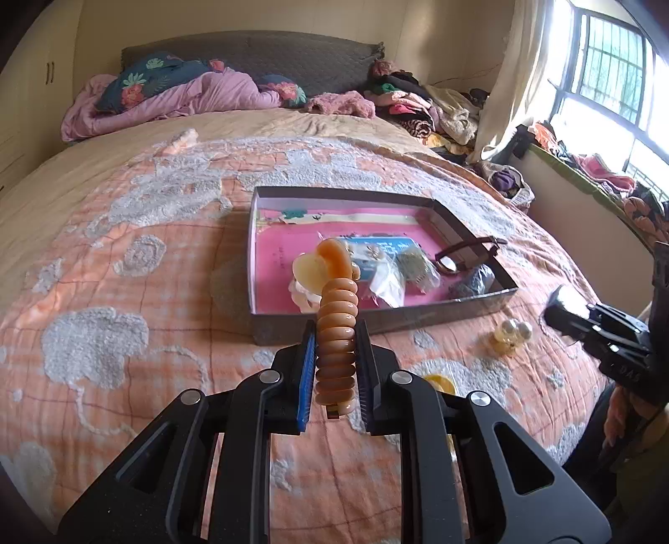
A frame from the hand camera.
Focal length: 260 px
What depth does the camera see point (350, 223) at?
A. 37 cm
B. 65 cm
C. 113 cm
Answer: A. 37 cm
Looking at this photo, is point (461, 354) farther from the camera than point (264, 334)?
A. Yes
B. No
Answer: A. Yes
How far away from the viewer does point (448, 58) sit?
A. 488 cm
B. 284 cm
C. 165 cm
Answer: C. 165 cm
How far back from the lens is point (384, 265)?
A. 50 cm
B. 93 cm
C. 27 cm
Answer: C. 27 cm
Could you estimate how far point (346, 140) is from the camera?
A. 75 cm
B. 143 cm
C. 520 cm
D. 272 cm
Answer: A. 75 cm
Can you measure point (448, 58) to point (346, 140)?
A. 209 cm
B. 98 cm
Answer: A. 209 cm
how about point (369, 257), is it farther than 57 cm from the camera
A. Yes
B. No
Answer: B. No
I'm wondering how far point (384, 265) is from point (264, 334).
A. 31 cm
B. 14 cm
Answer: B. 14 cm
